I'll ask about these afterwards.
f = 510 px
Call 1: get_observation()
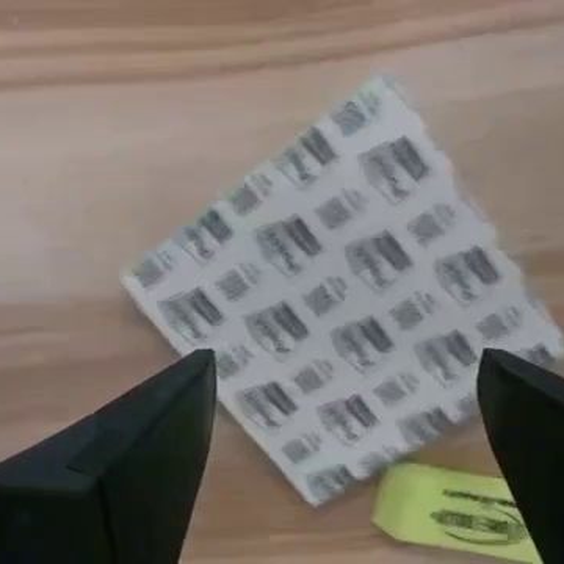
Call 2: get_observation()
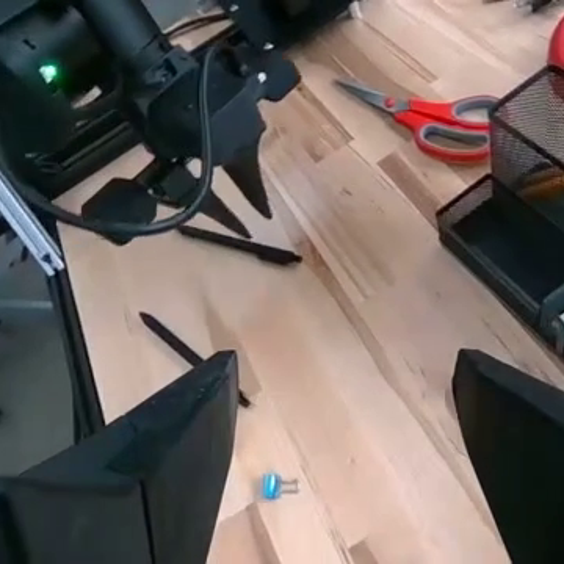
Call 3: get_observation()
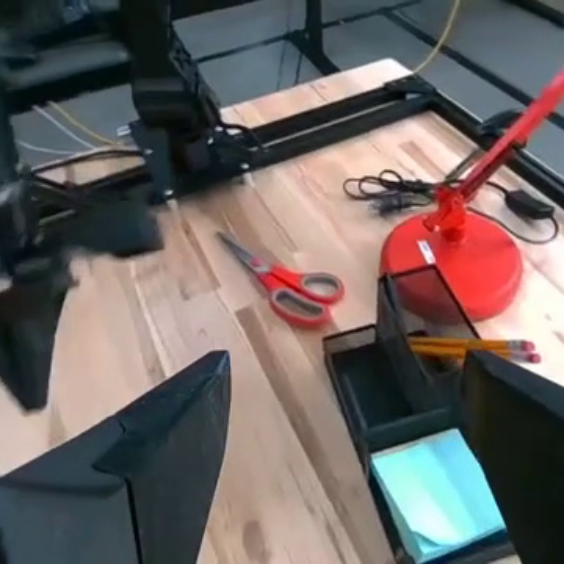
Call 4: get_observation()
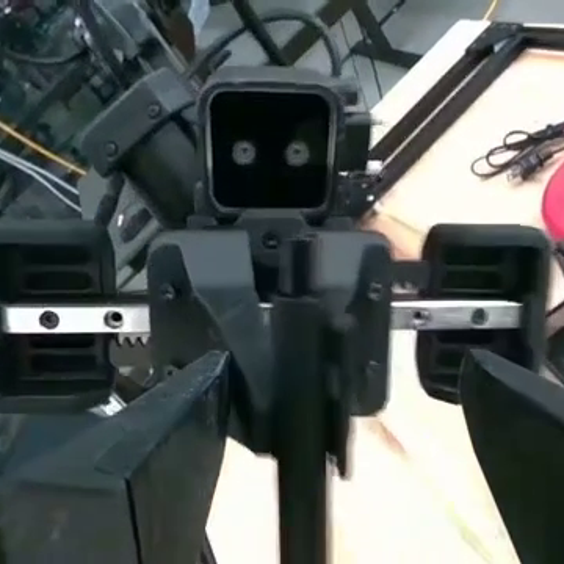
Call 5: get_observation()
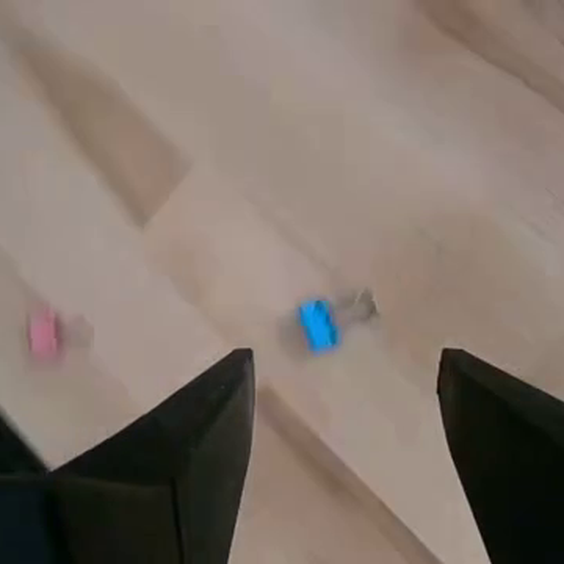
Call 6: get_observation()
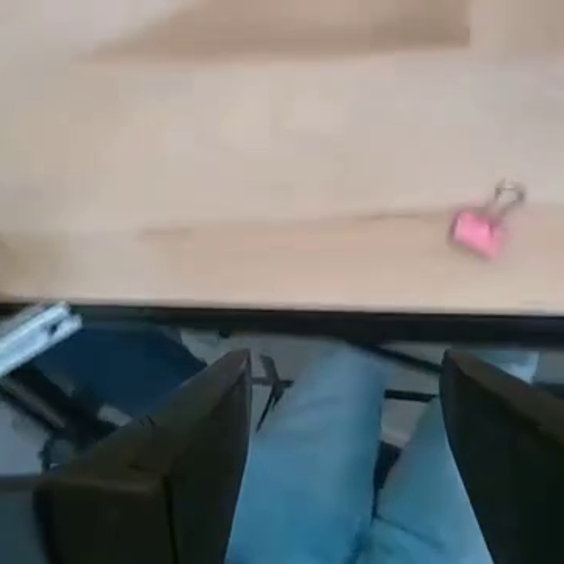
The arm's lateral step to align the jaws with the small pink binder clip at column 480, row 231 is 4.8 cm right.
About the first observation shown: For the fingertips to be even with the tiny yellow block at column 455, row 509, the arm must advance 1.2 cm.
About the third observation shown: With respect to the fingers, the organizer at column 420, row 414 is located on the right.
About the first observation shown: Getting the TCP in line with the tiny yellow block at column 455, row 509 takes 3.1 cm right and 5.1 cm down.
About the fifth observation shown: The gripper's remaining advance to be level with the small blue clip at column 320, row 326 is 5.4 cm.
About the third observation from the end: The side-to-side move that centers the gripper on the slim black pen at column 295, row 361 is 1.2 cm left.
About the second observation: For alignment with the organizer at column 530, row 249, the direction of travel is right.
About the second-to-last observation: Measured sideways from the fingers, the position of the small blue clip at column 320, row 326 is 0.5 cm left.
